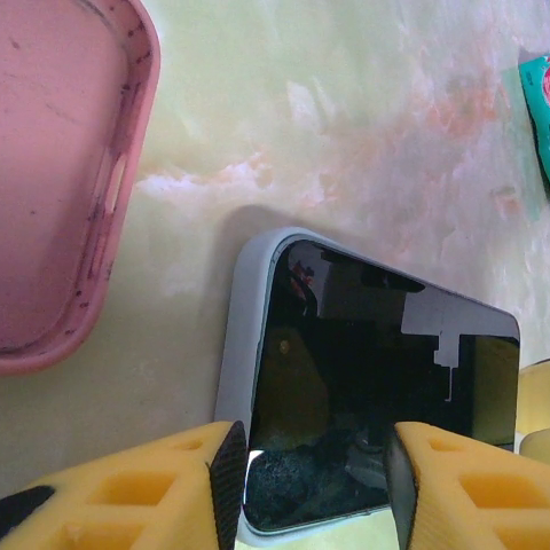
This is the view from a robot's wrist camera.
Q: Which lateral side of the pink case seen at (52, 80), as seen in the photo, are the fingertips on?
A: right
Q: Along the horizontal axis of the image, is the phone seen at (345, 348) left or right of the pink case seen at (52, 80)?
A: right
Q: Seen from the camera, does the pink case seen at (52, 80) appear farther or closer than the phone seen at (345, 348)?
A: closer
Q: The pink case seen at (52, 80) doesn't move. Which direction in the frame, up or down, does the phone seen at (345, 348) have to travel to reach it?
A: up
